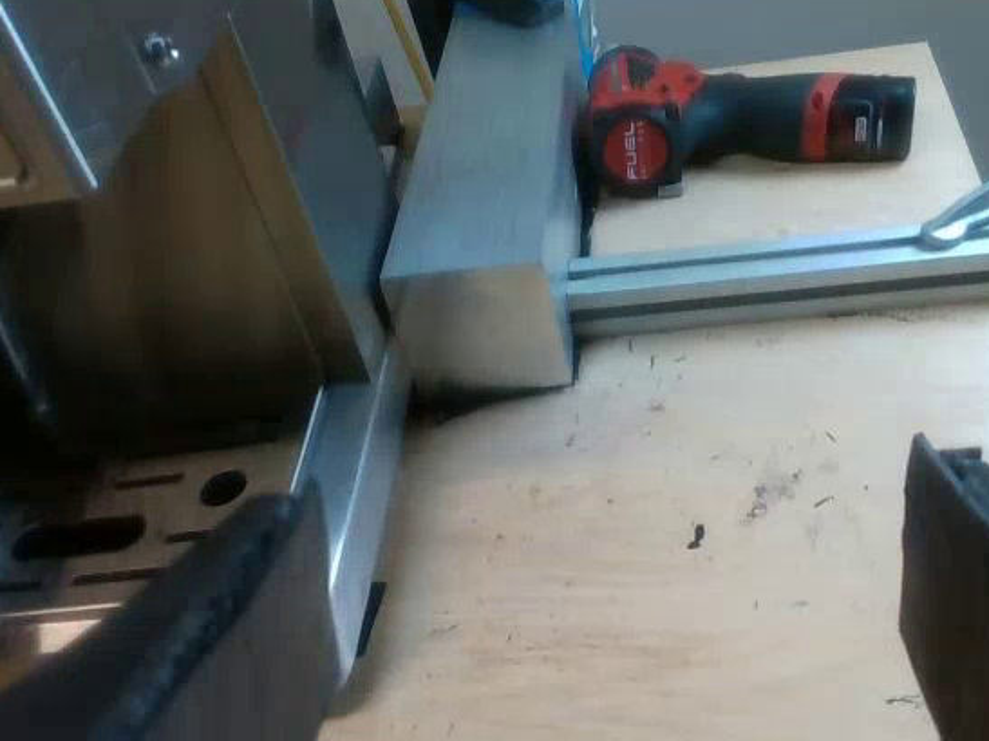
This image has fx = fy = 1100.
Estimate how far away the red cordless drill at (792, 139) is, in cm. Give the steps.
True span: about 18.7 cm
Endpoints: (585, 117), (908, 152)
Span in the image = sqrt((908 - 585)^2 + (152 - 117)^2) = 325 px
Distance from the camera = focal length * true span / span in the image = 1100 * 18.7 / 325 = 63.3 cm
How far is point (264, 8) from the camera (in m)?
0.42
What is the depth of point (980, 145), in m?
1.34
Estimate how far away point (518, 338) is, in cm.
52.1
